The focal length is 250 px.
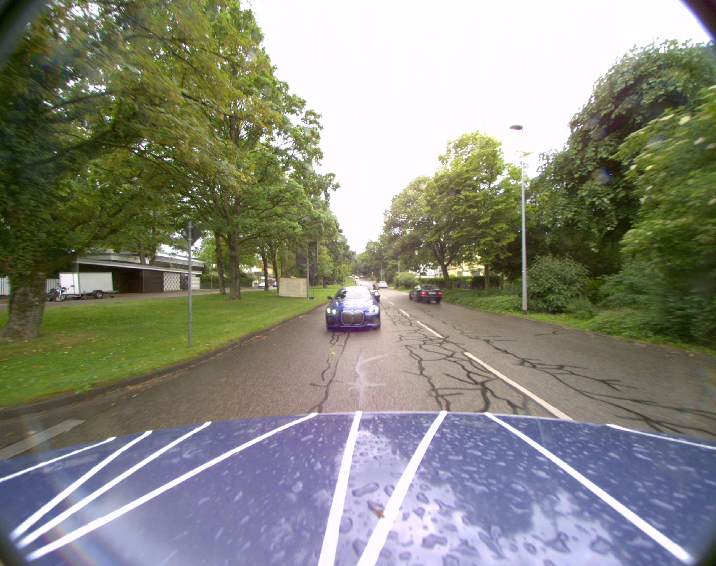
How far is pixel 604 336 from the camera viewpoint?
739cm

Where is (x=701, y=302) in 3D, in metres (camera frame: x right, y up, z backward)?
(7.46, -0.35, -5.48)

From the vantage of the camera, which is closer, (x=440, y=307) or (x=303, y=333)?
(x=303, y=333)

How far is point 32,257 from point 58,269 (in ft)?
1.73

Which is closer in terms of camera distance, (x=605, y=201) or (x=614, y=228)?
(x=605, y=201)

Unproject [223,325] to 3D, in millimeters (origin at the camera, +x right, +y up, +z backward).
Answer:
(-5337, -1553, -9895)

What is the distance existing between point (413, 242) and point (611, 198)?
14.3 metres

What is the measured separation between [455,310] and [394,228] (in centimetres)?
1188

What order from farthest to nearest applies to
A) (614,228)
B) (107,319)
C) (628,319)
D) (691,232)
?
(614,228), (107,319), (628,319), (691,232)

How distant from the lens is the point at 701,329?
5.36 metres

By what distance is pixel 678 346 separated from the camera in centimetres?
594

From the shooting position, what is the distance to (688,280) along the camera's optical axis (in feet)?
20.0

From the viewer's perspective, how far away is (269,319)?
36.9ft

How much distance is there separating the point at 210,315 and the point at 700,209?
16.0 m

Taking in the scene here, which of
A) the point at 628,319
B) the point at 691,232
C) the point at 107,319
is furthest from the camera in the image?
the point at 107,319

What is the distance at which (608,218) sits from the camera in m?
10.8

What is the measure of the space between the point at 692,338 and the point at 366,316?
7.56 m

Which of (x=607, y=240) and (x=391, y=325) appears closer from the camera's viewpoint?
(x=391, y=325)

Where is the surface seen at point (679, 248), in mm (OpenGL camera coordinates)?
(6687, 780, -5250)

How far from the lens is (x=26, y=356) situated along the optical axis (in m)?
5.33

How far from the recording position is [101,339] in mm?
6966

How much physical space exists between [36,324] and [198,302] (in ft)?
36.1

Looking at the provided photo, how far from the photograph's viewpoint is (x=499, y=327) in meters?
9.04
